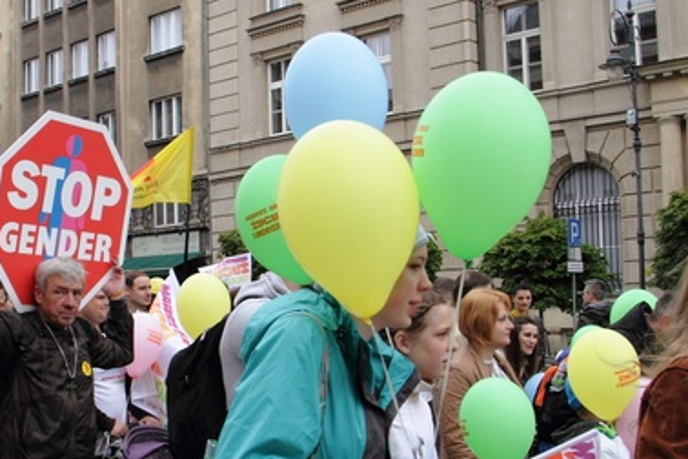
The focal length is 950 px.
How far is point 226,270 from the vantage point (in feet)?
31.4

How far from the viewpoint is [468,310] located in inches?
190

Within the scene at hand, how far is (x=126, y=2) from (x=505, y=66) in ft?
44.6

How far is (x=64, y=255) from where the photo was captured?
15.2ft

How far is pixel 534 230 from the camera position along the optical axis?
18.6m

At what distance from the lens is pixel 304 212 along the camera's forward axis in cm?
229

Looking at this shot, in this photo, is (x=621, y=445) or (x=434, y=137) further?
(x=621, y=445)

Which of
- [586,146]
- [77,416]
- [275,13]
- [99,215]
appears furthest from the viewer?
[275,13]

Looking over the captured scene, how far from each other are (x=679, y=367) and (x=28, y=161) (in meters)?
3.35

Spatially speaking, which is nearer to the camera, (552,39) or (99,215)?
(99,215)

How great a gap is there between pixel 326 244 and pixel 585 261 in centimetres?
1711

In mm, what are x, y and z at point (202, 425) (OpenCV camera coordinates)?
(-471, 655, 3135)

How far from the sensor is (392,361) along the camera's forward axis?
2.62m

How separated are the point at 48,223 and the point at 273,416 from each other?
3.02m

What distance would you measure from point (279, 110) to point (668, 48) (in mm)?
9922

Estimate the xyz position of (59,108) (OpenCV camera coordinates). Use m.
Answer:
(-9.76, -4.16, 32.19)

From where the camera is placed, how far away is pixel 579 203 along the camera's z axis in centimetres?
2061

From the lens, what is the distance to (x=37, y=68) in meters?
33.2

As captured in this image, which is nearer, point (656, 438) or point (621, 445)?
point (656, 438)

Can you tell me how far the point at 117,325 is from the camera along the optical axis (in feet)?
16.8

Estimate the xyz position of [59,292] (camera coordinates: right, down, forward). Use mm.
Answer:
(-1312, 287, 4286)

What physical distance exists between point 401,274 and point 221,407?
3.35 feet

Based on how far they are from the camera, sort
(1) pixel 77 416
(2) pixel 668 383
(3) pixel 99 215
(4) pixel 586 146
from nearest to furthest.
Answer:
(2) pixel 668 383, (1) pixel 77 416, (3) pixel 99 215, (4) pixel 586 146
